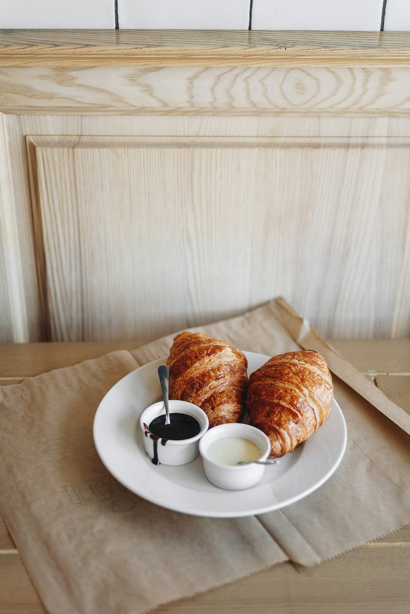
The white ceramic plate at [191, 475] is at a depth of 75.5 centimetres.
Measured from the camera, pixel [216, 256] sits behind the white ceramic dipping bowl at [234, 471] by 32.1 centimetres.
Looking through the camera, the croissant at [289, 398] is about 77.7 centimetres away.
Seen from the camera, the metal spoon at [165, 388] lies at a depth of 81.4 centimetres.
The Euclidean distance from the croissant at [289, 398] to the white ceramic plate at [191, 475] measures 13.1 centimetres.
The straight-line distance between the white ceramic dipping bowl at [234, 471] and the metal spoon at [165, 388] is 14.0 centimetres.
